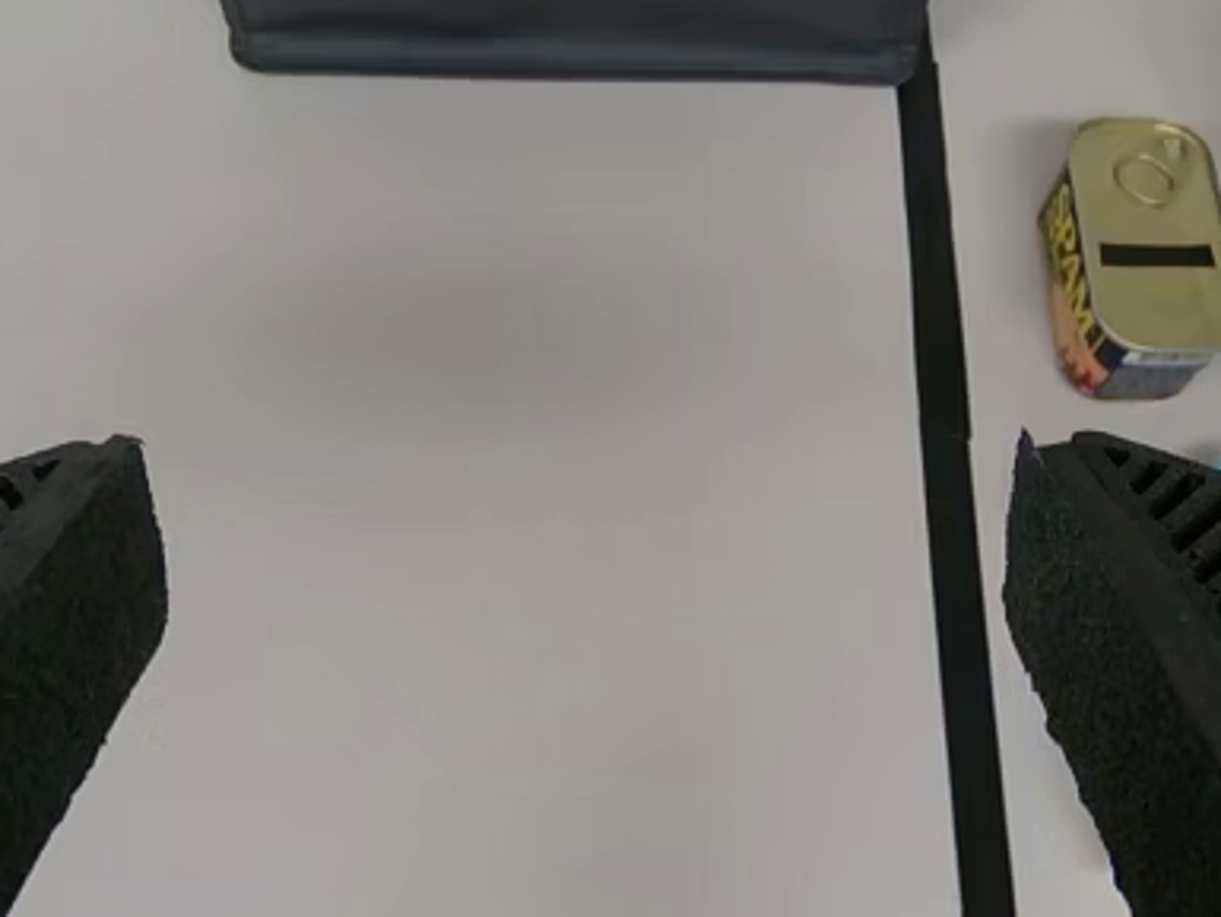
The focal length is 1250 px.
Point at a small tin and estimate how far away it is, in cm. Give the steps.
Position in the image: (1149, 283)
Endpoints: (1125, 120), (1158, 397)
Size in pixels = √((1158 - 1125)² + (397 - 120)²) = 279 px
True size ≈ 10.9 cm
Depth = focal length · true size / size in pixels = 1250 · 10.9 / 279 = 48.8 cm
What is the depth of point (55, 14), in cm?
55.4
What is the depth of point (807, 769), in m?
0.422
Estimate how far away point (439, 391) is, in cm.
47.9
